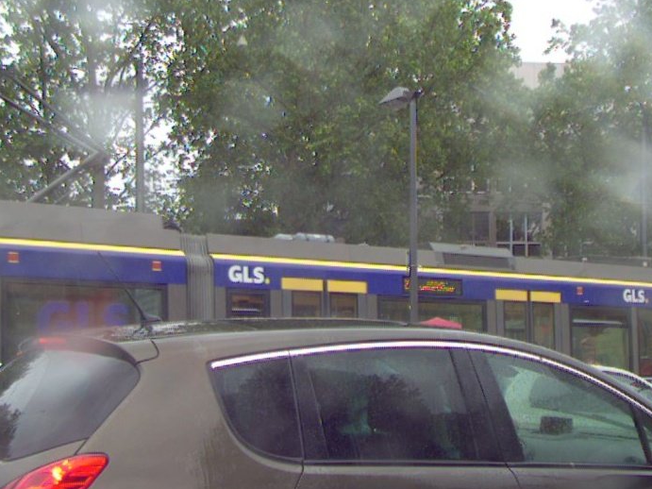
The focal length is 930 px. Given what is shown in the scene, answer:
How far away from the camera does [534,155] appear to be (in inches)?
1814

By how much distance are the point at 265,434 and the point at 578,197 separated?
44.9 meters

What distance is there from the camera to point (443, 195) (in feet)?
165

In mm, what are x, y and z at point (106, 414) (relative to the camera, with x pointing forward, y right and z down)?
(2650, -648, 477)

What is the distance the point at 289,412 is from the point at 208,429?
0.90 feet

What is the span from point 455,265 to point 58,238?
269 inches

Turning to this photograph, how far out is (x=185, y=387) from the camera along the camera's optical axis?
9.08 feet

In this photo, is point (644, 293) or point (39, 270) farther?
point (644, 293)

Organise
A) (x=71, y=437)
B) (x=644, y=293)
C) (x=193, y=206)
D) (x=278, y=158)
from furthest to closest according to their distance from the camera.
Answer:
(x=193, y=206)
(x=278, y=158)
(x=644, y=293)
(x=71, y=437)

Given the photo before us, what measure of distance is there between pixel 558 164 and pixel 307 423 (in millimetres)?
53983

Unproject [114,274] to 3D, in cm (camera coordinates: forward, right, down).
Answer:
(1240, -287, 39)

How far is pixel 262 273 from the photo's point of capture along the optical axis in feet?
44.8

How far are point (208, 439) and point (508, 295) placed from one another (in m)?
13.9

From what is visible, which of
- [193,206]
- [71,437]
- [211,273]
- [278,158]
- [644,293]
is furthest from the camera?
[193,206]

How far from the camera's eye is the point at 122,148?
41.2 m

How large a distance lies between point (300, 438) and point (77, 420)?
745 mm

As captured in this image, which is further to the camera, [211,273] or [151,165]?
[151,165]

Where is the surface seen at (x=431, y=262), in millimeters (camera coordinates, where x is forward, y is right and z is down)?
(15649, 1713, 309)

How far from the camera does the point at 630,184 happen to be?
46883 mm

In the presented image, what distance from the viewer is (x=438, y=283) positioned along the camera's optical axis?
15537mm

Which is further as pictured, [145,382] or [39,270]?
[39,270]

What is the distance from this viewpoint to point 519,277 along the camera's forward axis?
1652 centimetres

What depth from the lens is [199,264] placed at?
1312 centimetres
